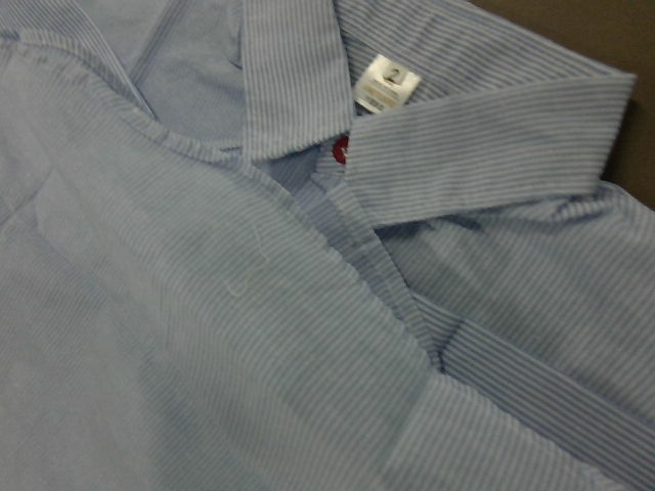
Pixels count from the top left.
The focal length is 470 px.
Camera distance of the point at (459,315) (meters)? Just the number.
0.191
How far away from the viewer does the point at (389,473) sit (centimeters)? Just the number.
15.8
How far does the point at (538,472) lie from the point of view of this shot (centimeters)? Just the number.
15.5
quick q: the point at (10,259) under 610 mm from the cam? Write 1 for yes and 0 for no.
1
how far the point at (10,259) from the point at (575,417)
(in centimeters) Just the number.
32.1
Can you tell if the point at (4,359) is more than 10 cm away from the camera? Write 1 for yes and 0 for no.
1
